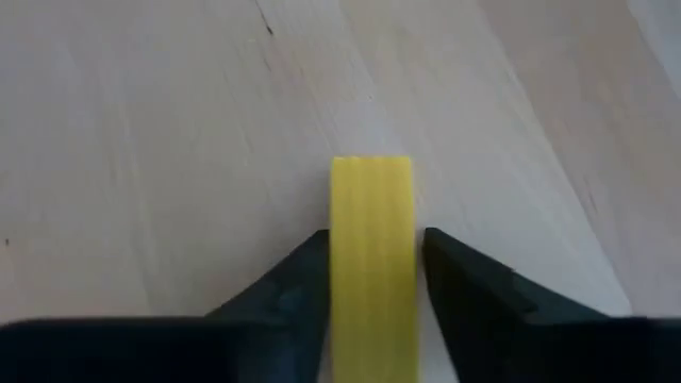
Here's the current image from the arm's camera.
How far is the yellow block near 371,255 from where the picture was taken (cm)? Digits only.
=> 8.9
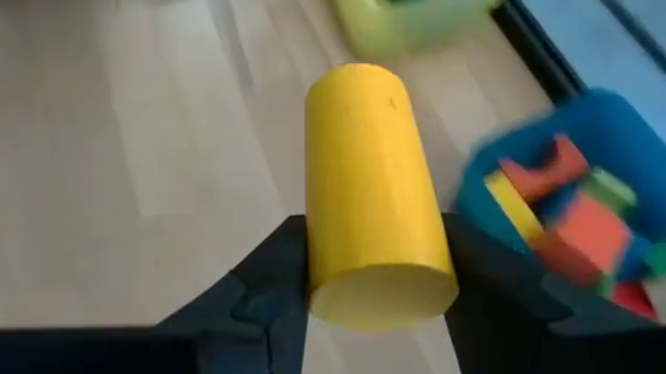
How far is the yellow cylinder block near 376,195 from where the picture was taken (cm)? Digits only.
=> 8.9
